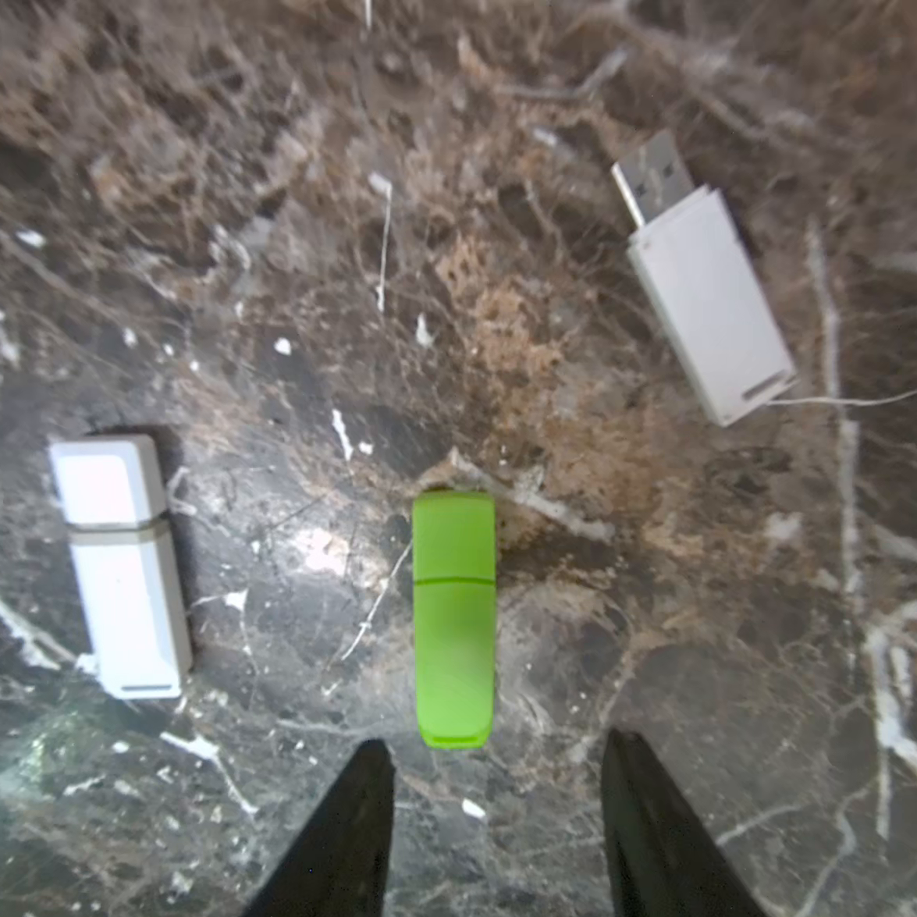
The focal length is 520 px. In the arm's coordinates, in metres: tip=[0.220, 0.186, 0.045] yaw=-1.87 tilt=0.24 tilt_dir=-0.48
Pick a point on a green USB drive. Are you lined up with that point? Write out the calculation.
Green USB drive: pixel (454, 616)
Spot straight below the gripper: (498, 671)
Gap right in the picture ≈ -0.009 m
Gap up in the picture ≈ 0.014 m
Picture right, in the arm's axes = (cos(yaw), sin(yaw)) = (cos(-1.87), sin(-1.87)) = (-0.295, -0.956)
Picture up, in the arm's axes = (-sin(yaw), cos(yaw)) = (0.956, -0.295)
Move = gap right × picture right + gap up × picture up = -0.009 × (-0.295, -0.956) + 0.014 × (0.956, -0.295) = (0.016, 0.004) m
Target = tip + move = (0.220, 0.186) + (0.016, 0.004) = (0.236, 0.190) m
Length of the move = √(0.016² + 0.004²) = 0.016 m
Lined up (within 0.02 m)? 0.016 < 0.02, so yes
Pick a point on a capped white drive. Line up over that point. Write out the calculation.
Capped white drive: pixel (122, 566)
Spot straight below the gripper: (498, 671)
Gap right in the picture ≈ -0.081 m
Gap up in the picture ≈ 0.025 m
Picture right, in the arm's axes = (cos(yaw), sin(yaw)) = (cos(-1.87), sin(-1.87)) = (-0.295, -0.956)
Picture up, in the arm's axes = (-sin(yaw), cos(yaw)) = (0.956, -0.295)
Move = gap right × picture right + gap up × picture up = -0.081 × (-0.295, -0.956) + 0.025 × (0.956, -0.295) = (0.048, 0.070) m
Target = tip + move = (0.220, 0.186) + (0.048, 0.070) = (0.268, 0.256) m
Length of the move = √(0.048² + 0.070²) = 0.085 m
Already lined up (within 0.02 m)? 0.085 ≥ 0.02, so no
